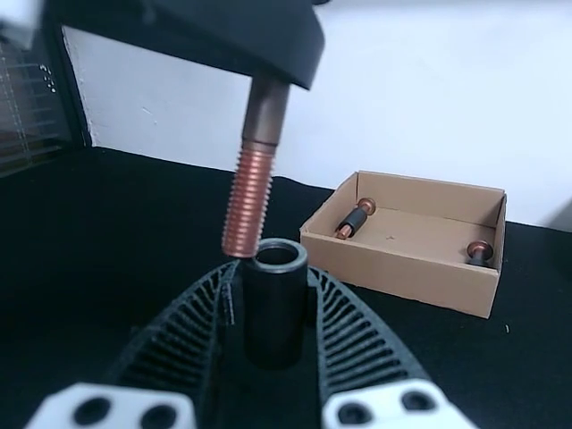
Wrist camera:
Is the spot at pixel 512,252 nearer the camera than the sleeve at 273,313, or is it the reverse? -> The sleeve at 273,313.
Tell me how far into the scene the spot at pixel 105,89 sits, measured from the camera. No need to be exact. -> 47 cm.
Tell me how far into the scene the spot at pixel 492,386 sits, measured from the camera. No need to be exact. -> 19 cm.
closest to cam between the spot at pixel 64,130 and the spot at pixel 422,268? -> The spot at pixel 422,268.
